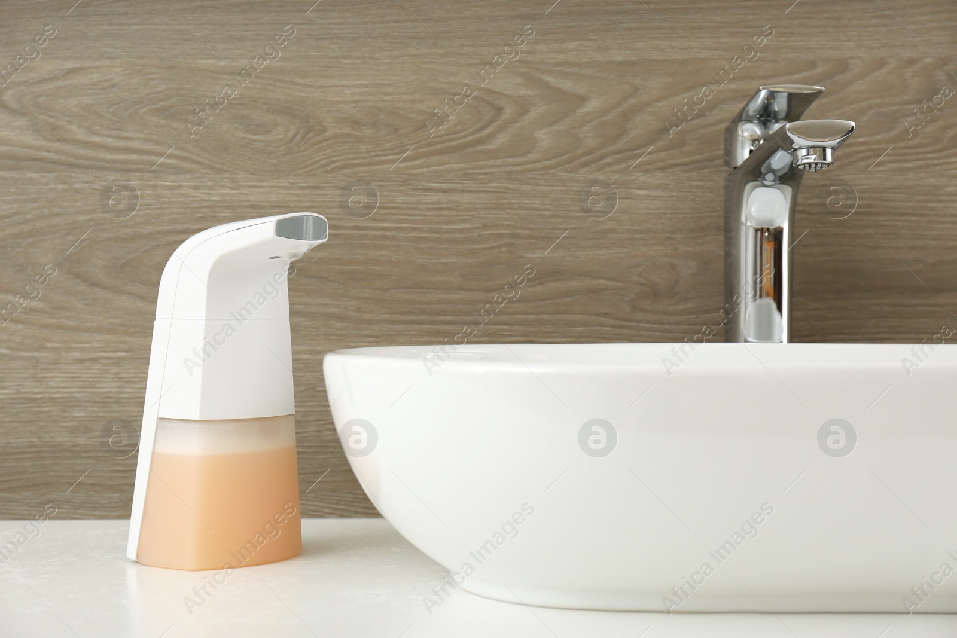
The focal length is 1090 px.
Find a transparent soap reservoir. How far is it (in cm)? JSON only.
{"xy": [222, 494], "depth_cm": 59.5}
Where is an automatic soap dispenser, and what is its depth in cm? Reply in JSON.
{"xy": [221, 402], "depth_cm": 59.8}
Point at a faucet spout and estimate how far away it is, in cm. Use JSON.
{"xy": [768, 208], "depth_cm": 70.1}
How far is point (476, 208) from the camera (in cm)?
76.2
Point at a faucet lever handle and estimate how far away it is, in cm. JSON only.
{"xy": [765, 118], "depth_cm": 69.9}
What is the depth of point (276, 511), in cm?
61.4
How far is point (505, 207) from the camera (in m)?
0.762
